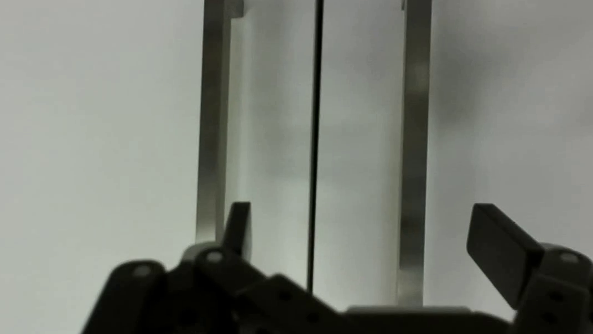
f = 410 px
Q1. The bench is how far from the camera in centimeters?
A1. I'd need a view that shows the bench, and this one doesn't.

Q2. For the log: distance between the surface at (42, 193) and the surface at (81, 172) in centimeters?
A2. Close to 3.4 centimetres.

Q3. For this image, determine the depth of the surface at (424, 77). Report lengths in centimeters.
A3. Somewhere near 20.7 centimetres.

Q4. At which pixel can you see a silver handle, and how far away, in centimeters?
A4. (415, 138), 20.5 centimetres

